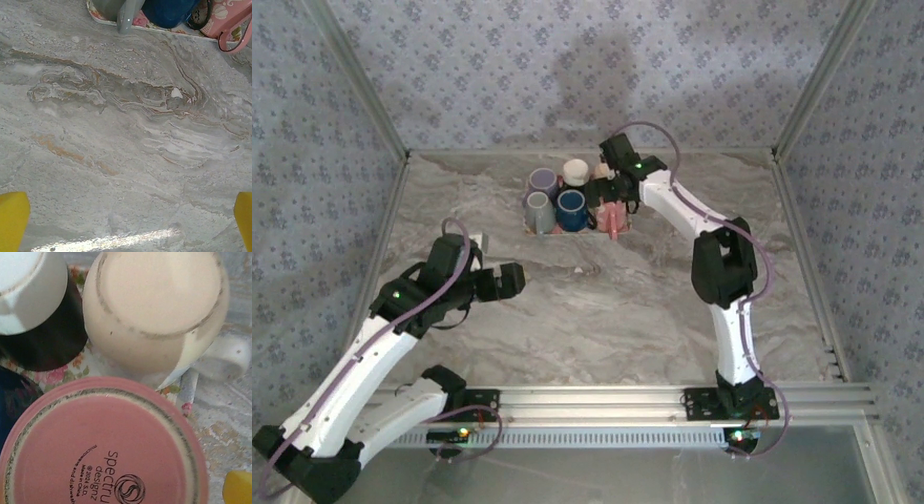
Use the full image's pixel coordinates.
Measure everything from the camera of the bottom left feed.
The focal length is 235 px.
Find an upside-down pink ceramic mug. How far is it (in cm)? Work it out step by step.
Pixel: (103, 467)
Edges: (0, 458), (204, 458)
Apparent size = 204 - 0 = 204 px
Physical size ~ 8.0 cm
Distance = focal length * physical size / apparent size = 235 * 8.0 / 204 = 9.2 cm
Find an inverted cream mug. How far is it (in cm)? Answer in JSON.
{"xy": [153, 306], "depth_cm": 12.0}
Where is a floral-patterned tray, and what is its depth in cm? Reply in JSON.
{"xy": [58, 375], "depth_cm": 21.7}
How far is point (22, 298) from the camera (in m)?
0.12
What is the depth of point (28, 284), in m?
0.12
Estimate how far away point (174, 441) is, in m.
0.09
